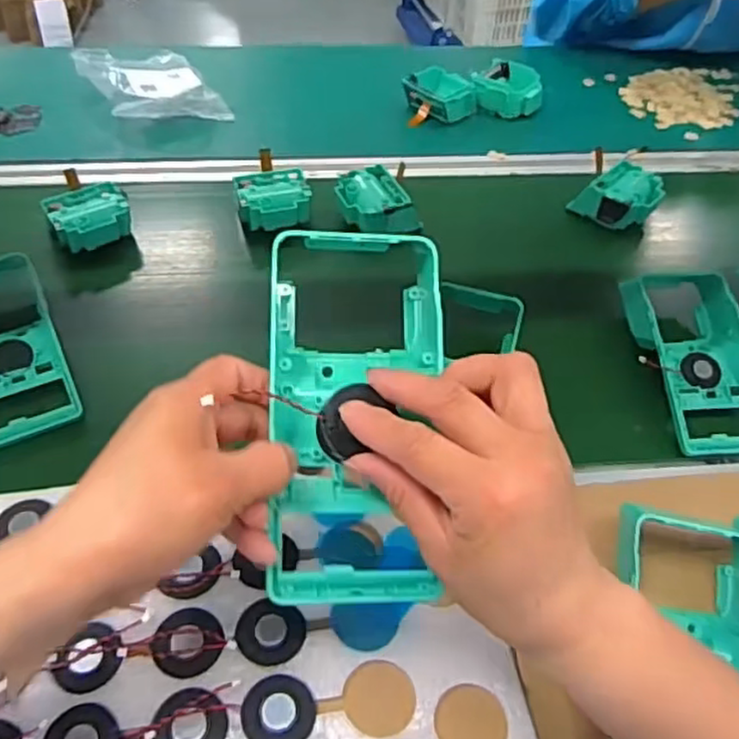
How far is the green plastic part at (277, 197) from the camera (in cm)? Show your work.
Edge pixels: (235, 196), (312, 196)
True size ≈ 8.2 cm
Apparent size = 312 − 235 = 77 px
Focal length ≈ 690 px
Distance = focal length × true size ÷ apparent size = 690 × 8.2 ÷ 77 = 73.5 cm
